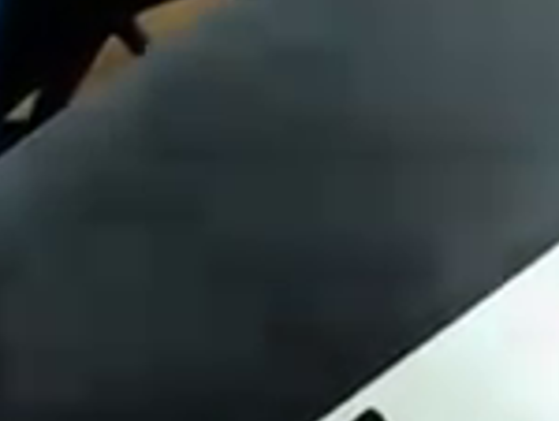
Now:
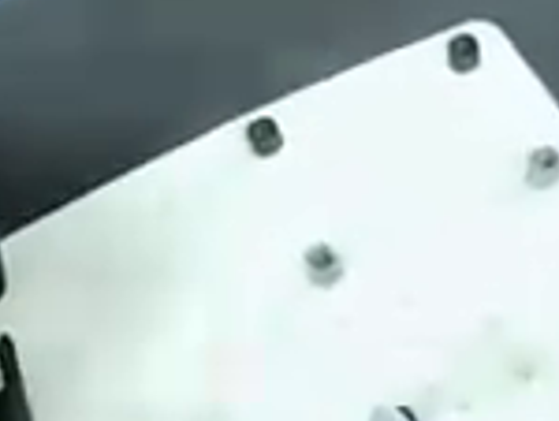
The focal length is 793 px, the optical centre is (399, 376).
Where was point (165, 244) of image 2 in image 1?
[528, 400]
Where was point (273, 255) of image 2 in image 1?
out of view
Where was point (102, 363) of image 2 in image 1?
out of view
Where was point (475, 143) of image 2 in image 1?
out of view
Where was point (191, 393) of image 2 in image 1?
out of view
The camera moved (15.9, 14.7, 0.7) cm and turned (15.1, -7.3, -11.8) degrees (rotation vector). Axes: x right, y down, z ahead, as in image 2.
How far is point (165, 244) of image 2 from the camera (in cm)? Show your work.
Match in image 1: (528, 400)
Lens distortion: too large to triangulate
Depth by eye ≈ 27.1 cm
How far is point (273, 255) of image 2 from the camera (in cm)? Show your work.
Match in image 1: out of view, so can't triangulate
Depth by eye ≈ 26.3 cm
